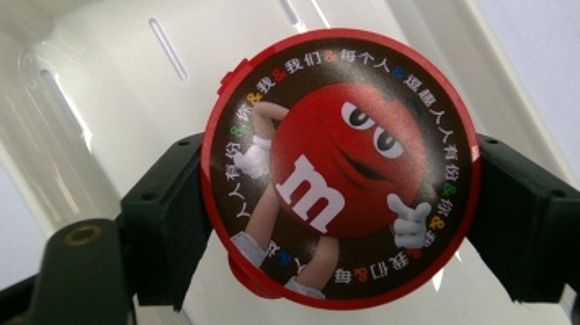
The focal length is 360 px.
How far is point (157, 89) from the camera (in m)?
0.176
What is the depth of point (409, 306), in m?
0.190
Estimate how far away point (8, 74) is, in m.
0.154
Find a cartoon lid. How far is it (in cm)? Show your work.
Position in the image: (337, 177)
Opposite edges: (203, 169), (479, 169)
Apparent size = 479 − 203 = 276 px
True size ≈ 6.3 cm
Depth = focal length × true size ÷ apparent size = 360 × 6.3 ÷ 276 = 8.2 cm
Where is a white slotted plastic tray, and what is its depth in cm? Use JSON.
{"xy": [79, 56], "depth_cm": 17.1}
